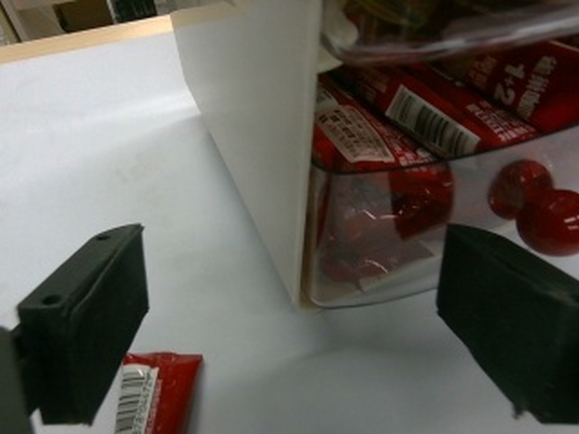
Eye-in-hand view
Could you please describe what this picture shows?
Between two dark gripper fingers, a white cabinet with clear drawers holding red packets stands on a white surface, with another red packet lying nearby.
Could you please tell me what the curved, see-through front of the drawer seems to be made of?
It seems to be made of clear plastic.
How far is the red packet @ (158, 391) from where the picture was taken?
4.7 inches
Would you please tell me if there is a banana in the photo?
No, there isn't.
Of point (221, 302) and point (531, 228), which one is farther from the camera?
point (221, 302)
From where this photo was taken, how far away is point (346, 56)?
2.5 inches
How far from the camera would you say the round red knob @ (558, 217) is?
4.0 inches
